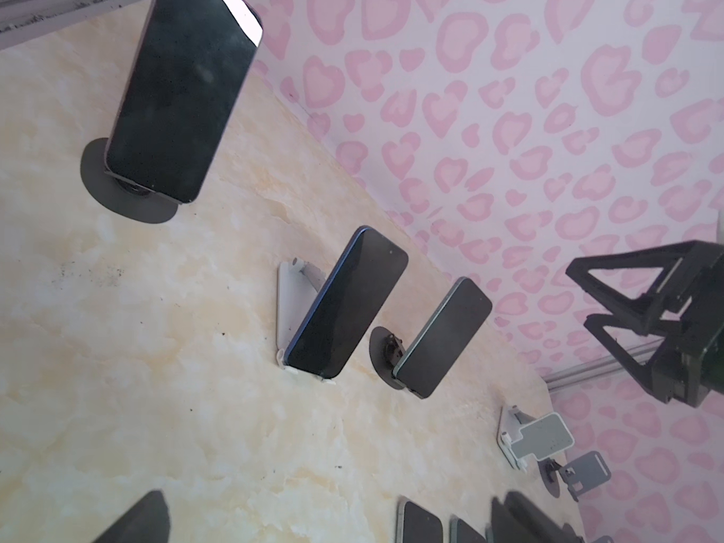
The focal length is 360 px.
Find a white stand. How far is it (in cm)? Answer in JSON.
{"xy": [525, 435], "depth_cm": 60.6}
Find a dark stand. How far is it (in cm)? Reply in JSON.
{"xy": [144, 206], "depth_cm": 32.8}
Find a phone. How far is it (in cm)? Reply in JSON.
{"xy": [204, 29], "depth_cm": 25.2}
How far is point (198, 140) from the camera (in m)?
0.286
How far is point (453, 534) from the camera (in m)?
0.433
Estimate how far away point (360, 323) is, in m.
0.364
